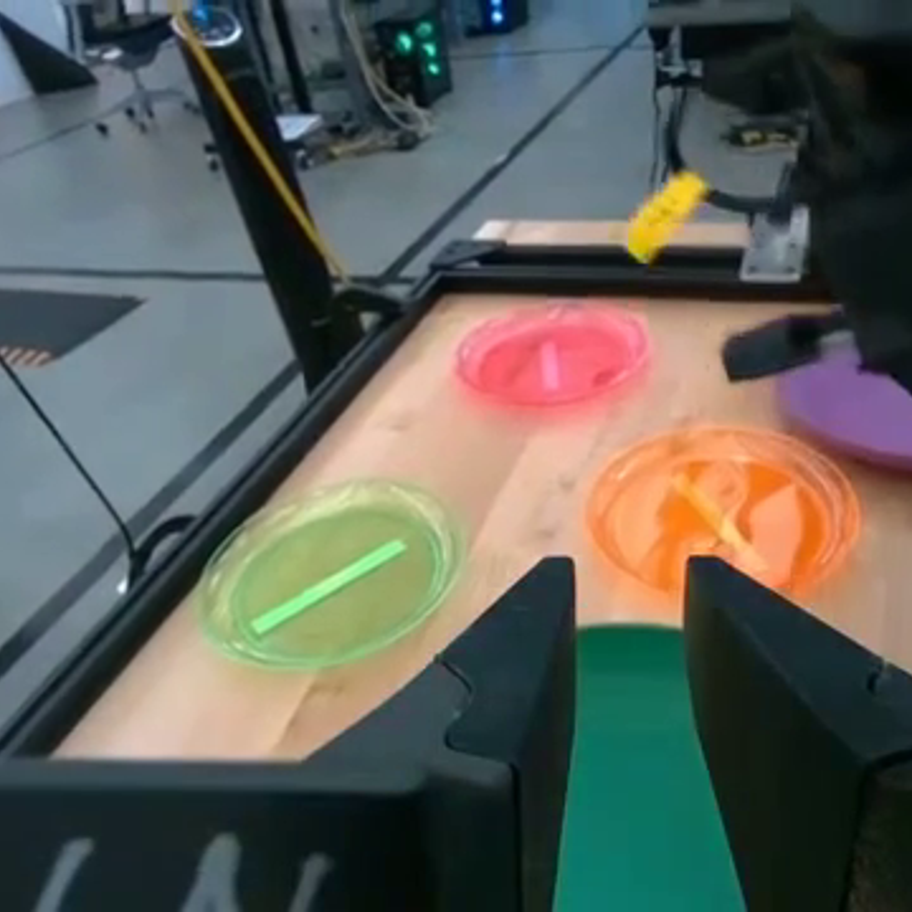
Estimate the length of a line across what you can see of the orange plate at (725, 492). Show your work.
Physical size ≈ 16.3 cm
Opposite edges: (586, 518), (857, 507)
Apparent size = √((857 − 586)² + (518 − 507)²) = 271 px
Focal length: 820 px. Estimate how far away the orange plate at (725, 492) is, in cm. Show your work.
Depth = focal length × physical size ÷ apparent size = 820 × 16.3 ÷ 271 = 49.3 cm
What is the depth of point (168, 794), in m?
0.035
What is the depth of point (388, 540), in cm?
51.7
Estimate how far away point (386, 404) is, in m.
0.650
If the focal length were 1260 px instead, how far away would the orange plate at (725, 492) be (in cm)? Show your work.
Depth = focal length × physical size ÷ apparent size = 1260 × 16.3 ÷ 271 = 75.8 cm
